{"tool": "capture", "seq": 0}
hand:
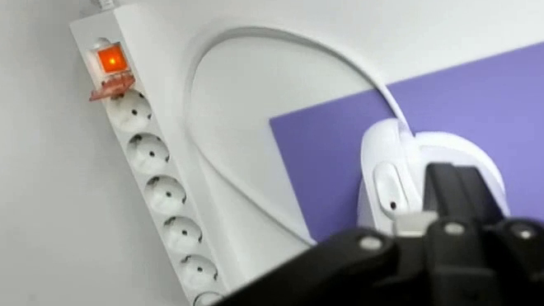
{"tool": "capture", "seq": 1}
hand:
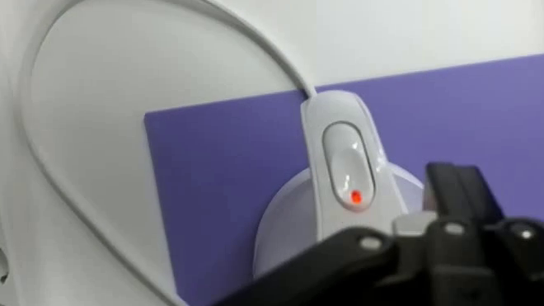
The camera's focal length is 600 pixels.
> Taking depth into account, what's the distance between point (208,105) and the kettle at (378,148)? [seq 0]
22.0 cm
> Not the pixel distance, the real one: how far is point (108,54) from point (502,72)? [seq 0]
34.0 cm
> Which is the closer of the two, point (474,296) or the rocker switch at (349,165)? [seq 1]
point (474,296)
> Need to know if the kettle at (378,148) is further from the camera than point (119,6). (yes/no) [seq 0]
no
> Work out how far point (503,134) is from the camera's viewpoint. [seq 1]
40.3 cm
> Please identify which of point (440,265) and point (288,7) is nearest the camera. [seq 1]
point (440,265)
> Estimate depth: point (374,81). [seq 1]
40.1 cm
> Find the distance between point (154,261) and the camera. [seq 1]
42.7 cm
